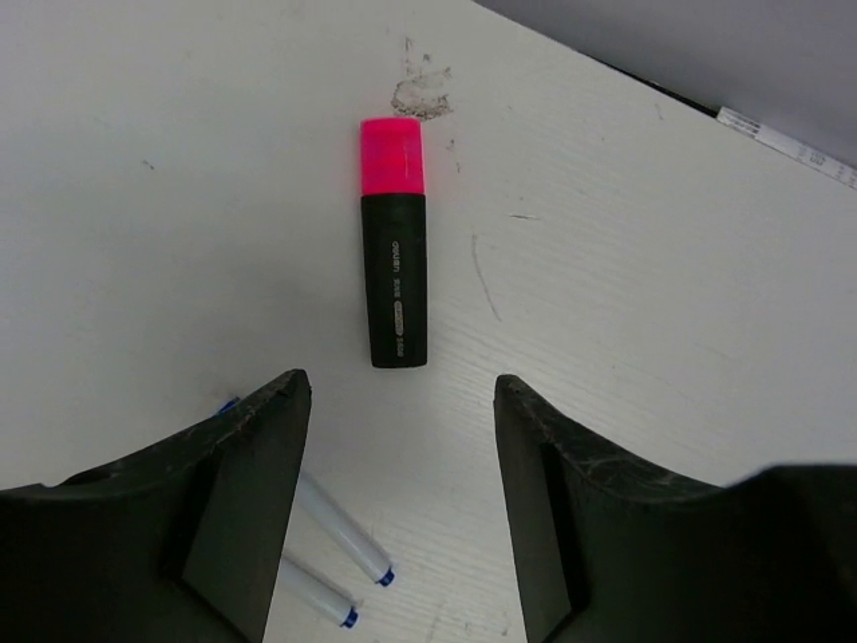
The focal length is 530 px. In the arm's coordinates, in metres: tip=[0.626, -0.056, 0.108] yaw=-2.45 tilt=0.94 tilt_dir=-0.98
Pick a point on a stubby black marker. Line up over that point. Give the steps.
Stubby black marker: pixel (391, 141)
Spot straight below the gripper: (384, 374)
Offset right in the image ≈ 0.002 m
Offset up in the image ≈ 0.098 m
Image right, in the arm's axes = (cos(yaw), sin(yaw)) = (cos(-2.45), sin(-2.45)) = (-0.770, -0.638)
Image up, in the arm's axes = (-sin(yaw), cos(yaw)) = (0.638, -0.770)
Move = offset right × image right + offset up × image up = 0.002 × (-0.770, -0.638) + 0.098 × (0.638, -0.770) = (0.061, -0.077) m
New position = tip + move = (0.626, -0.056) + (0.061, -0.077) = (0.687, -0.133) m
Length of the move = √(0.061² + (-0.077)²) = 0.098 m
Lined up before moving (within 0.02 m)? 0.098 ≥ 0.02, so no
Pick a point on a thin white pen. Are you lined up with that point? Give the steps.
Thin white pen: pixel (311, 496)
Spot straight below the gripper: (384, 374)
Offset right in the image ≈ -0.031 m
Offset up in the image ≈ -0.052 m
Image right, in the arm's axes = (cos(yaw), sin(yaw)) = (cos(-2.45), sin(-2.45)) = (-0.770, -0.638)
Image up, in the arm's axes = (-sin(yaw), cos(yaw)) = (0.638, -0.770)
Move = offset right × image right + offset up × image up = -0.031 × (-0.770, -0.638) + (-0.052) × (0.638, -0.770) = (-0.009, 0.060) m
New position = tip + move = (0.626, -0.056) + (-0.009, 0.060) = (0.617, 0.004) m
Length of the move = √((-0.009)² + 0.060²) = 0.061 m
Lined up (within 0.02 m)? 0.061 ≥ 0.02, so no
